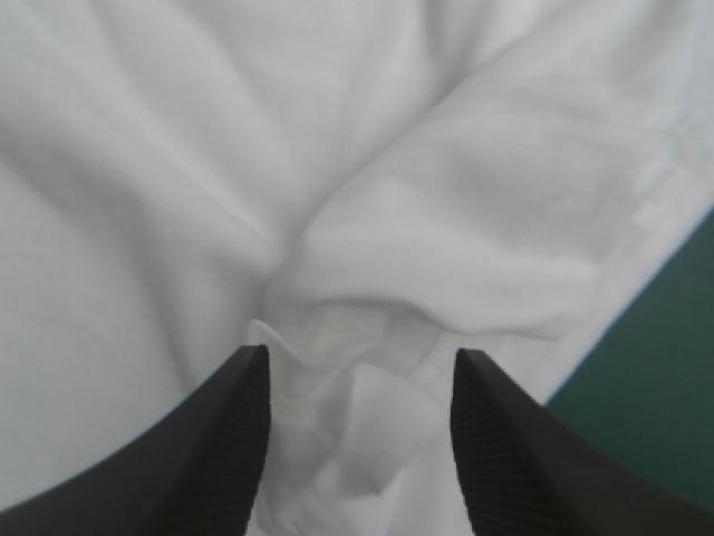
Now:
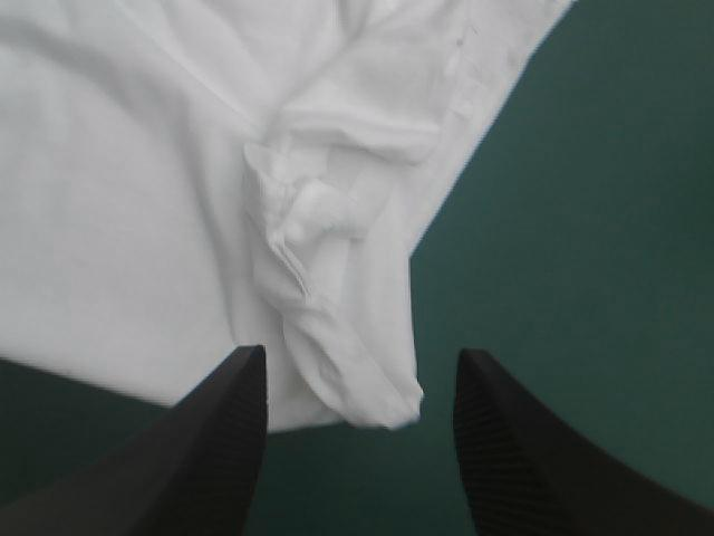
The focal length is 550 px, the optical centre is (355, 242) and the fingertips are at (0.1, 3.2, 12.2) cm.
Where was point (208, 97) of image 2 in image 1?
[183, 192]
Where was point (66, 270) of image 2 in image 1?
out of view
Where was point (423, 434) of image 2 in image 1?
out of view
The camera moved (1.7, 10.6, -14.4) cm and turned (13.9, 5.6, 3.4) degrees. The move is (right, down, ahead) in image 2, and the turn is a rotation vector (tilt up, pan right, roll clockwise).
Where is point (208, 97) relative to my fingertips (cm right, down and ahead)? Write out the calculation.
Same point in image 1: (183, 192)
Lens distortion: small
With the camera's turn undone = (183, 192) rotated by (-13.9, -5.6, -3.4) degrees = (121, 339)
Disparity in y = 339 - 97 = 242 px
Pixels from centre = 339 - 242 = 97 px
Depth = (focal length × move down - pixels from centre × move ahead) / disparity = (550 × 10.6 - 97 × (-14.4)) / 242 = (5830 - (-1396.8)) / 242 = 7226.8 / 242 = 29.9 cm
Right of the camera = (x - centre x) × depth / focal length = (208 - 355) × 29.9 / 550 = -8.0 cm
Down from the camera = (y - centre y) × depth / focal length = (97 - 242) × 29.9 / 550 = -7.9 cm
From the fingertips = (right, down, depth) - fingertips = (-8.0, -7.9, 29.9) - (0.1, 3.2, 12.2) = (-8.1, -11.1, 17.7) cm
Would closing now pinch that exact spot? no
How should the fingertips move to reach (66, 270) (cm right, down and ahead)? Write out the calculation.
Same point in image 1: out of view, so can't triangulate
Estimated depth ≈ 29.8 cm
Right of the camera ≈ -15.5 cm
Down from the camera ≈ 1.5 cm
From the fingertips = (right, down, depth) - fingertips = (-15.5, 1.5, 29.8) - (0.1, 3.2, 12.2) = (-15.6, -1.7, 17.6) cm
Would closing now pinch that exact spot? no
